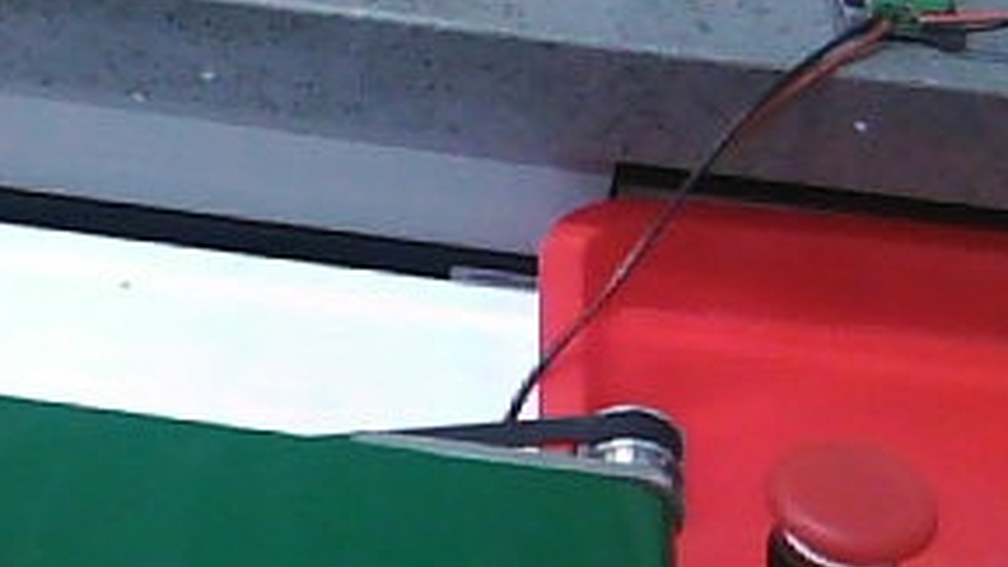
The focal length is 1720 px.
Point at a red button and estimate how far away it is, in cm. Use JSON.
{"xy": [848, 505], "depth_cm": 38.6}
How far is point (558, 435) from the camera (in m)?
0.42
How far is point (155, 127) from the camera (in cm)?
55.8
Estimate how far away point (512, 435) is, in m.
0.42
